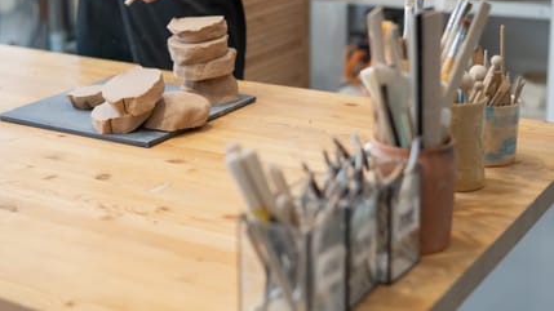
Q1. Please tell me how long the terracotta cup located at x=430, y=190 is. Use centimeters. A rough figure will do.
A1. ~12 centimeters

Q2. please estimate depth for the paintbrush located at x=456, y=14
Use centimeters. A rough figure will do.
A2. ~196 centimeters

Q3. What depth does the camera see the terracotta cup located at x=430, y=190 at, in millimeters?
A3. ~1732 millimeters

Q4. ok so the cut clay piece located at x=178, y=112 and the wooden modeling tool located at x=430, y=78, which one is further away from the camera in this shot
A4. the cut clay piece

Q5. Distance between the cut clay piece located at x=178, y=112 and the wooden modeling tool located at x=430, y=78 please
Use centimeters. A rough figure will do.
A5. ~54 centimeters

